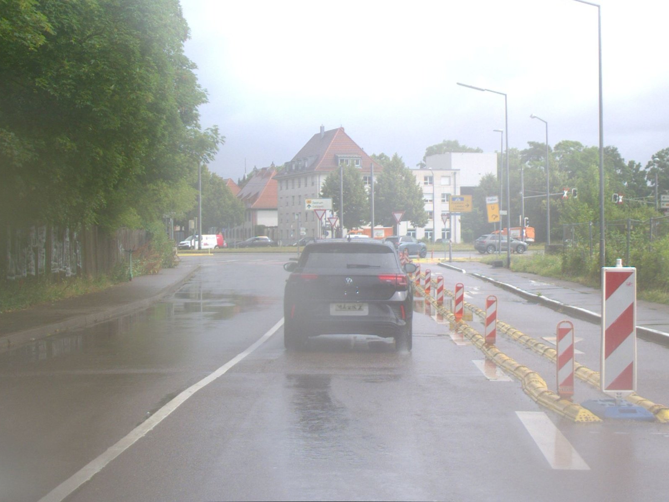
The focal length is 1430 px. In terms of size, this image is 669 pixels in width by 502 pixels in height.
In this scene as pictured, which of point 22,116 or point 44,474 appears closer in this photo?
point 44,474

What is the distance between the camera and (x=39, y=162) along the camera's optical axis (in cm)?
2706

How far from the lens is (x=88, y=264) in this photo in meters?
41.7

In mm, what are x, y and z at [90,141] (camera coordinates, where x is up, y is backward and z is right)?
(2329, -30681, -5224)

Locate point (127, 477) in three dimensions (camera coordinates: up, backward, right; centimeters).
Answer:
(-143, -915, -132)

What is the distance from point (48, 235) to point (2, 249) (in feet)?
14.9

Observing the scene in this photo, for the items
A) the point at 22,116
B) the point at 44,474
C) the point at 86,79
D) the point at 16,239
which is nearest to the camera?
the point at 44,474

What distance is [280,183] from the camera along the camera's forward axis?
18.8m

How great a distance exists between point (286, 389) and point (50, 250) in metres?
18.9

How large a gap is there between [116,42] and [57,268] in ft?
31.5

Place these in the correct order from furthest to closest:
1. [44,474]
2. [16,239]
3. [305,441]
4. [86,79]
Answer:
1. [16,239]
2. [86,79]
3. [305,441]
4. [44,474]

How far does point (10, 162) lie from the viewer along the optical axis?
27.2 metres

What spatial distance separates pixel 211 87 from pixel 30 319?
16915mm

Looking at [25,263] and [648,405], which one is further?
[25,263]

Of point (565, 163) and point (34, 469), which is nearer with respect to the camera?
point (34, 469)

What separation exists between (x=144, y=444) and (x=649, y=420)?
4.22 metres

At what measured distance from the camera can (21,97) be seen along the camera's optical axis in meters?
29.1

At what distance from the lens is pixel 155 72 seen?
29.1 metres

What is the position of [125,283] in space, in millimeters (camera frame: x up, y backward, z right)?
(-1103, -48439, -7073)

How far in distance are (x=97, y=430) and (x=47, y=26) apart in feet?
41.6

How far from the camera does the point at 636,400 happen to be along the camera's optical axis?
12.5 m

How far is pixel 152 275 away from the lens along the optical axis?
60.6m

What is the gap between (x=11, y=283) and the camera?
106 feet
